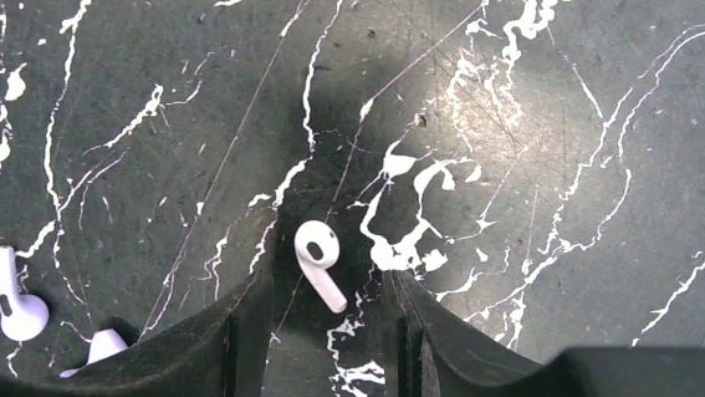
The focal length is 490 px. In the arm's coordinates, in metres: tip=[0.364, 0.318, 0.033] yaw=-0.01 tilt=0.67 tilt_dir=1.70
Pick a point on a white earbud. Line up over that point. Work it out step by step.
White earbud: at (318, 259)
Going straight down, the gripper lands at: (329, 270)
Offset right in the picture ≈ -0.004 m
Offset up in the picture ≈ 0.003 m
Picture right, in the arm's axes = (cos(yaw), sin(yaw)) = (cos(-0.01), sin(-0.01)) = (1.000, -0.010)
Picture up, in the arm's axes = (-sin(yaw), cos(yaw)) = (0.010, 1.000)
Move = offset right · picture right + offset up · picture up = -0.004 · (1.000, -0.010) + 0.003 · (0.010, 1.000) = (-0.004, 0.003) m
Goal = tip + move = (0.364, 0.318) + (-0.004, 0.003) = (0.360, 0.321) m
Distance to move = √((-0.004)² + 0.003²) = 0.005 m
Lined up before the move (within 0.02 m)? 0.005 < 0.02, so yes
